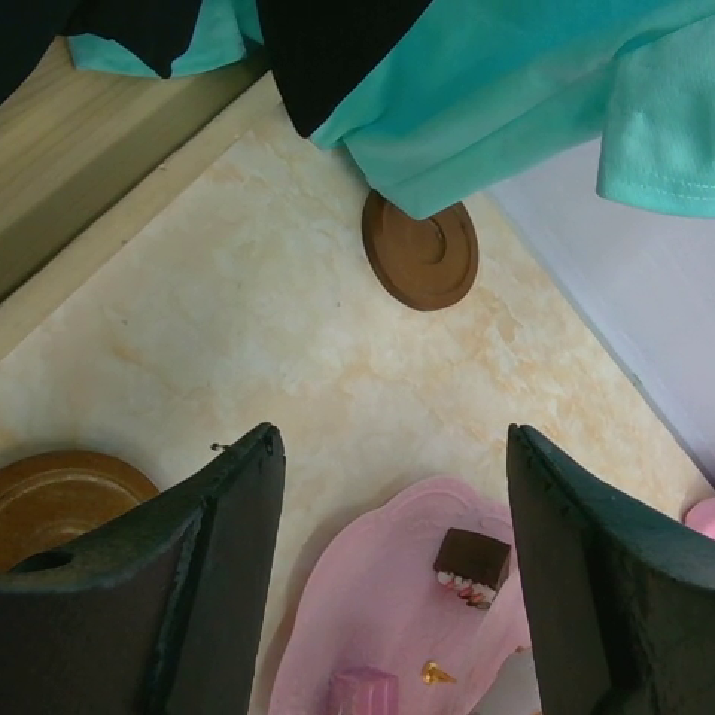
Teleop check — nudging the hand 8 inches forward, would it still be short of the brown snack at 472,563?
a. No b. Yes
a
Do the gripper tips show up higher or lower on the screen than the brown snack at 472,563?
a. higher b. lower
a
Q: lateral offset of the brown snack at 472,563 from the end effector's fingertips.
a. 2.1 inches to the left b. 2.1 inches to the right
b
